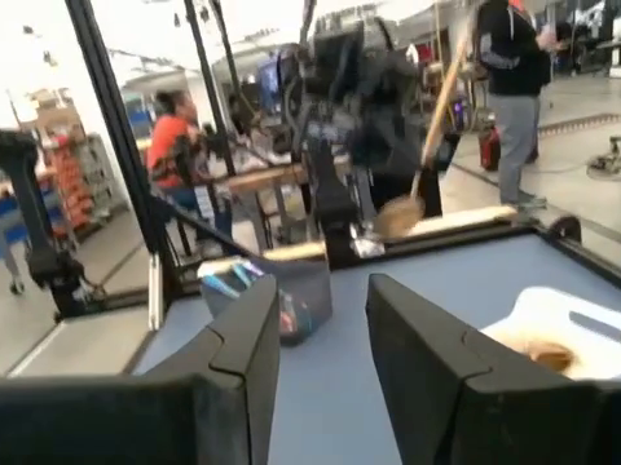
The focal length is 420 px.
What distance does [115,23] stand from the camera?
12.384ft

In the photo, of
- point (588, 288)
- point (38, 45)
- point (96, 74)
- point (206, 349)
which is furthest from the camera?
point (38, 45)

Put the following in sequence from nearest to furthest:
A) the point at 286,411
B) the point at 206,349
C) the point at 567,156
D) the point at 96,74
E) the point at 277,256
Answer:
1. the point at 206,349
2. the point at 286,411
3. the point at 96,74
4. the point at 277,256
5. the point at 567,156

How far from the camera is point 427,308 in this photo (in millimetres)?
86

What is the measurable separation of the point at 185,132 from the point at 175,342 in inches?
75.55

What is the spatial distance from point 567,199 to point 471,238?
286.0 centimetres

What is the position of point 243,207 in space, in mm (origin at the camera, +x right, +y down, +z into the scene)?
(-371, -139, 2288)

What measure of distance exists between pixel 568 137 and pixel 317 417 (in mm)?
5063

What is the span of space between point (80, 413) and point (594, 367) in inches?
21.33

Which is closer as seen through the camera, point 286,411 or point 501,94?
point 286,411

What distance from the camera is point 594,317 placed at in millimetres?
446

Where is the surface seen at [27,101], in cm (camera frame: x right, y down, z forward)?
(-335.0, -155.6, 468.0)

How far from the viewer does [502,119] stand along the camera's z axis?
280.0 cm

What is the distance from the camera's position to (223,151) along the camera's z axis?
2.306m

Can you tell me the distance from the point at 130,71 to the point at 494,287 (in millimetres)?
4173

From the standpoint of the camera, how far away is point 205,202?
93.74 inches

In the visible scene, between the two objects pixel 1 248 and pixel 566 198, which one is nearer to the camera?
pixel 566 198

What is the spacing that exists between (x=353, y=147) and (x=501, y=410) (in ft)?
1.289

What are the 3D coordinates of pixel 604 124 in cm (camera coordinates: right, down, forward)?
(302.0, -111.2, 450.6)

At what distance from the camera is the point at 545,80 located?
2.657 meters

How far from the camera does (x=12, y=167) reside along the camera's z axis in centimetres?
79.9

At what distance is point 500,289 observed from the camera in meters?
0.664

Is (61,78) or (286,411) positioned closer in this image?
(286,411)
